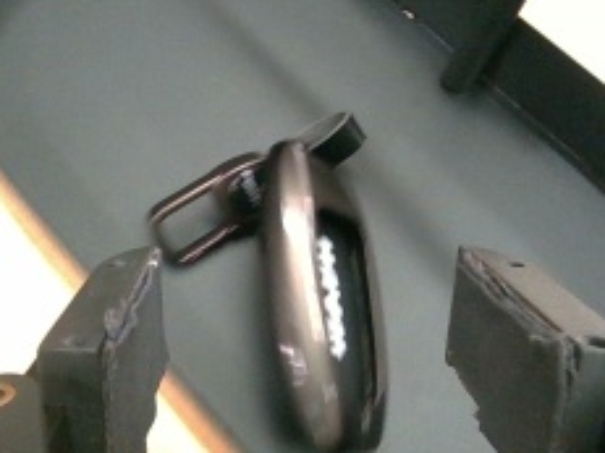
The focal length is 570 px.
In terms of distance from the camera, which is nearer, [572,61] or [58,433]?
[58,433]

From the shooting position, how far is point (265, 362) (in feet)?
0.555

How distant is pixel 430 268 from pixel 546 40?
0.080 m

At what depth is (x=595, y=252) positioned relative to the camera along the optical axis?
0.195 meters

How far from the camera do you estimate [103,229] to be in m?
0.178

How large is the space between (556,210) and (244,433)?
0.416 ft

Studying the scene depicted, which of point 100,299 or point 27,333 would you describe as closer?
point 100,299

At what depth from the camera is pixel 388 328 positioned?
0.582ft

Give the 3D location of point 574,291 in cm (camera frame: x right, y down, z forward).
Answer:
(8.7, 2.1, 18.9)

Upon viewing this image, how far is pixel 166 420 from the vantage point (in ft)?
0.526

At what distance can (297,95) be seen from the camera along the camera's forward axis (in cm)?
20.5

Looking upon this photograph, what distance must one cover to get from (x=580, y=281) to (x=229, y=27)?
0.492 feet

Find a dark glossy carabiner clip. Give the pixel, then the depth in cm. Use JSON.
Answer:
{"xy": [320, 323], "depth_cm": 14.7}

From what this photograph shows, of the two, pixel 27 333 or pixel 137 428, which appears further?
pixel 27 333

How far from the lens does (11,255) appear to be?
0.563 ft

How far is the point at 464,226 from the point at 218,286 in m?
0.084

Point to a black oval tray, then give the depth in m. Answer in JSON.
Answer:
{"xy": [100, 77], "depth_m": 0.199}

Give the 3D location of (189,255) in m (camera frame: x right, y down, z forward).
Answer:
(-0.036, 0.009, 0.178)

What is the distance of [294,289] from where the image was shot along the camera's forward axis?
0.148 metres
